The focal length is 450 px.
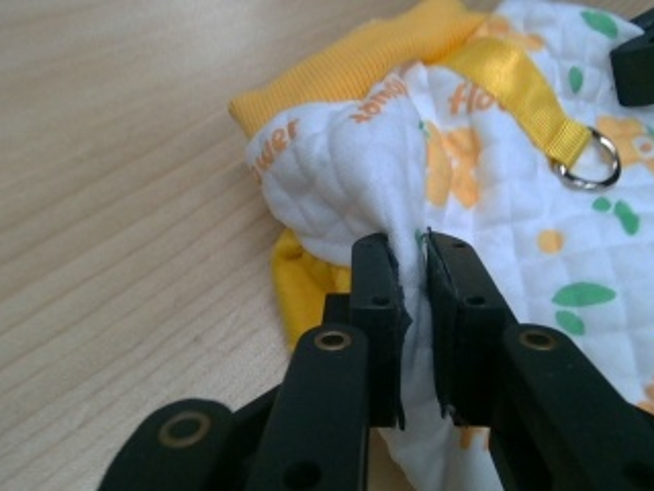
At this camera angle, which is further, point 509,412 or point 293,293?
point 293,293

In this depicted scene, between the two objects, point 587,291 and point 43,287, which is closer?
point 587,291

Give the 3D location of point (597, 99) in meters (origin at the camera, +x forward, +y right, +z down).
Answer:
(0.132, 0.085, -0.046)

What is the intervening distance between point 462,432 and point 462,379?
0.61 inches

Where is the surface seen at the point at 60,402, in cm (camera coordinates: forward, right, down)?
(12.2, -7.0, 4.1)

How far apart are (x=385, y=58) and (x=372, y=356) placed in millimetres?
85

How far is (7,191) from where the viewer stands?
148 mm

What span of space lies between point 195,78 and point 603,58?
0.480 ft

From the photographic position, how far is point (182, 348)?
131 mm

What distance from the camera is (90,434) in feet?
0.390

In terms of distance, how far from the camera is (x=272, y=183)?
0.109 meters

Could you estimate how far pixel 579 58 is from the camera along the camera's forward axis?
0.126 meters

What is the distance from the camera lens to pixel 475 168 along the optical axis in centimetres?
10.7

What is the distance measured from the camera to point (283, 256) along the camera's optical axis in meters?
0.130

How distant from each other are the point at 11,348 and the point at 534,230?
0.140 m

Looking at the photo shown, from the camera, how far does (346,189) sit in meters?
0.095

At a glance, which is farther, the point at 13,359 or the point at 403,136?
the point at 13,359
